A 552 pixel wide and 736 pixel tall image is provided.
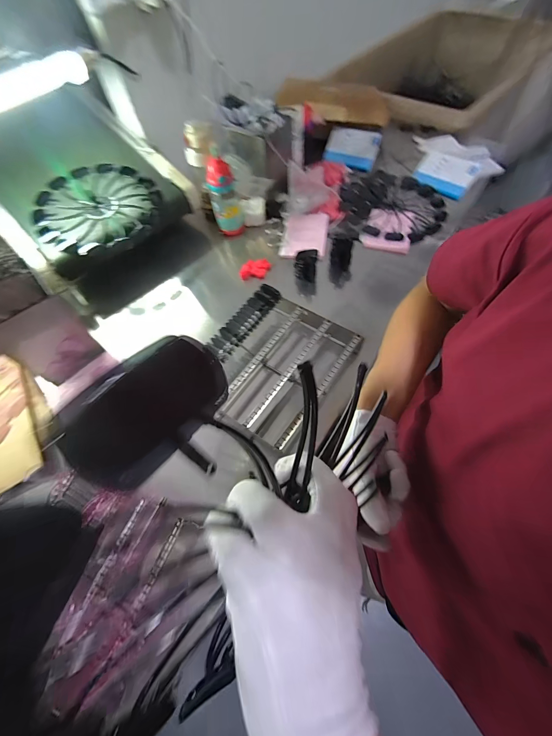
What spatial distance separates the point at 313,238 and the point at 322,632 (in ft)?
3.034

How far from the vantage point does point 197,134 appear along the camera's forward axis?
788 mm

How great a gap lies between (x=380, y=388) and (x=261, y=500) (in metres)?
0.268

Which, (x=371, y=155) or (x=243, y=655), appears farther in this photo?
(x=371, y=155)

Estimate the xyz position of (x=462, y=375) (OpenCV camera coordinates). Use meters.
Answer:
(0.170, 0.007, 0.275)

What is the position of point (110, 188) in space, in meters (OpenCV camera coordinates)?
(-0.467, -0.507, 0.851)

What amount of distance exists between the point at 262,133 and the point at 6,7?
0.577 meters

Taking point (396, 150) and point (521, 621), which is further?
point (396, 150)

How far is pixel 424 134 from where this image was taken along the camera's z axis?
1.136 m

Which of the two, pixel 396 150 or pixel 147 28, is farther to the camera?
pixel 396 150

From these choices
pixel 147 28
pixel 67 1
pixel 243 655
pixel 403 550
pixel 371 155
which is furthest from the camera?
pixel 371 155

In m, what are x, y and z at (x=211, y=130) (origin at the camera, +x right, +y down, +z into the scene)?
(-0.175, -0.645, 0.820)

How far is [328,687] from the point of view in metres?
0.155

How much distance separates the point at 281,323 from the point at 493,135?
66.47 inches

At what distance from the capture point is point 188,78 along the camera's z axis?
36.51 inches

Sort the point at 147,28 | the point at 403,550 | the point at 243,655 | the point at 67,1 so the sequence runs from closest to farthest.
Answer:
the point at 243,655 → the point at 403,550 → the point at 67,1 → the point at 147,28

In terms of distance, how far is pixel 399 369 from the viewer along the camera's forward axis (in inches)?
15.53

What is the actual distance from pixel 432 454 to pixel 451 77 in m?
2.496

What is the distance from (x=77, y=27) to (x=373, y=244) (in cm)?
87.3

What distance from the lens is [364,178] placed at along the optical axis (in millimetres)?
1042

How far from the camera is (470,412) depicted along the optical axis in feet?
0.836

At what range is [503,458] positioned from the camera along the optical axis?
0.222 metres

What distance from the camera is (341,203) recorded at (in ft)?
3.133
